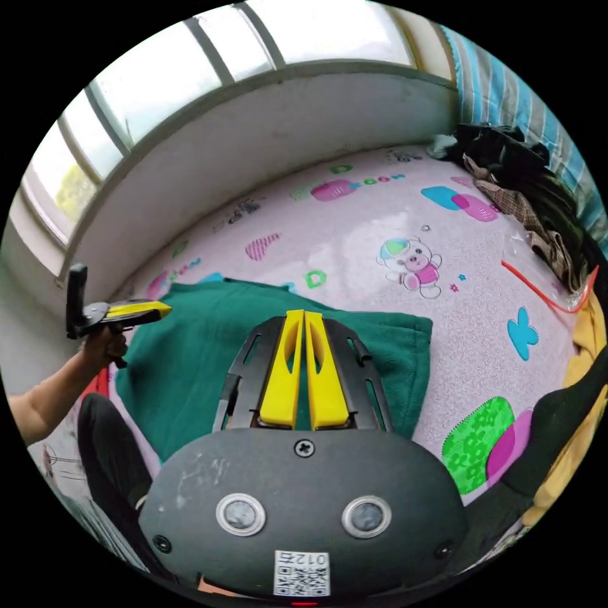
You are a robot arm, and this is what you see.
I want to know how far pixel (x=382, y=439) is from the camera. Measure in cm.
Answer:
4.4 cm
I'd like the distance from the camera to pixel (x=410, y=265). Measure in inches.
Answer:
10.6 in
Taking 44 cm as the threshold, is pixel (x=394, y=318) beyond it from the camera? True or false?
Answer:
false
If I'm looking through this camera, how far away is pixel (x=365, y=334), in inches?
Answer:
8.1 in
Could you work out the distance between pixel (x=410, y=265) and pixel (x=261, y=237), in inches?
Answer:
14.0 in
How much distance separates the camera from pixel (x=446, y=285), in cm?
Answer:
23.1 cm
